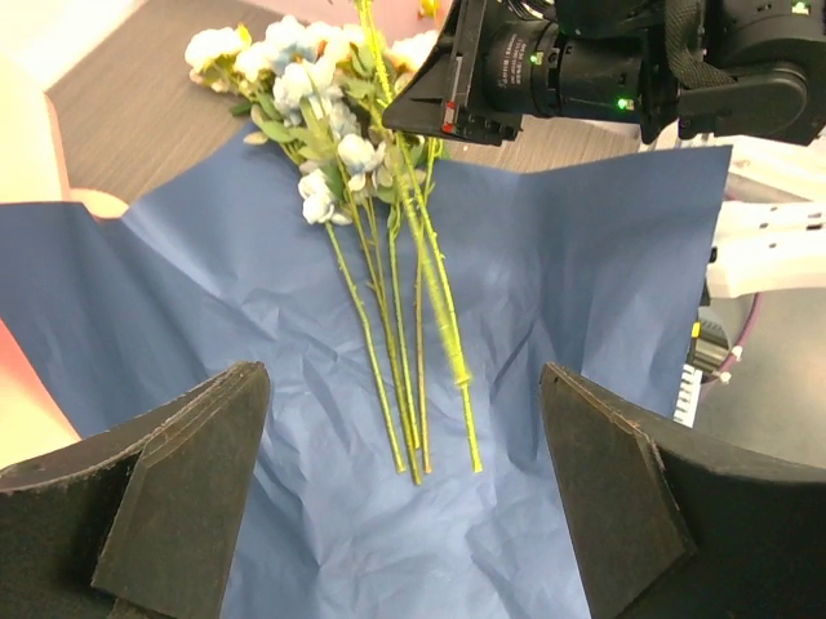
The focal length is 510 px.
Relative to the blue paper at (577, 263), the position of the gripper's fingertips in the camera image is lower.
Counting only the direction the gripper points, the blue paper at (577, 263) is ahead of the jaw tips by 239 mm.
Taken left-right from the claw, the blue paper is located 151 mm right.
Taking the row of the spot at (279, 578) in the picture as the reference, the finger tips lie above it.
